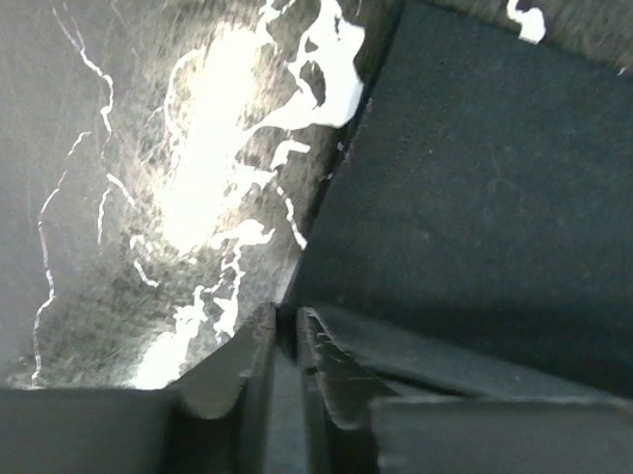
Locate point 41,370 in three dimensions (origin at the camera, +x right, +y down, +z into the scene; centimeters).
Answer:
(-12.9, 6.2, 20.7)

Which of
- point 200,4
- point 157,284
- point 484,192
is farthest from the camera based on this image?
point 157,284

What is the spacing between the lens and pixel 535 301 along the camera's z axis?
18.0 centimetres

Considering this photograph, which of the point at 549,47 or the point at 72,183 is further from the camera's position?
the point at 72,183

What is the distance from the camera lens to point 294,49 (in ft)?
0.484

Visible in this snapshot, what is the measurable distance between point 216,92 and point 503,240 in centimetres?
11.2

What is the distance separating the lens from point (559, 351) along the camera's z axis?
0.618 ft

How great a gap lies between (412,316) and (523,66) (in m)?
0.095

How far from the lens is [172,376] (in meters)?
0.205

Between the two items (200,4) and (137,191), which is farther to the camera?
(137,191)

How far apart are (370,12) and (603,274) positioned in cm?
12.5

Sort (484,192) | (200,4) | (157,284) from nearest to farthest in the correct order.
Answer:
(200,4)
(484,192)
(157,284)

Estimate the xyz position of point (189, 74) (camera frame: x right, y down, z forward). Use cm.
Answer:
(-4.1, -5.3, 15.1)

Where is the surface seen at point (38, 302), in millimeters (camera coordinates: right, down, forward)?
(-119, 28, 191)

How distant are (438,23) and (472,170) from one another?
0.156 feet

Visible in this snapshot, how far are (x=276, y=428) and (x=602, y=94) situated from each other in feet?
0.591

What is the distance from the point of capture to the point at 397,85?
15.0 centimetres

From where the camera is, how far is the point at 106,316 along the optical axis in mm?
192

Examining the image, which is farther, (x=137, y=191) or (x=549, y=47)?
(x=137, y=191)

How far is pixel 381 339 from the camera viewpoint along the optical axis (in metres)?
0.189

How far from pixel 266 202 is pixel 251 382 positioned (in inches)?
3.65

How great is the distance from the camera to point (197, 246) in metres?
0.177

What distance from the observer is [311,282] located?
179 mm
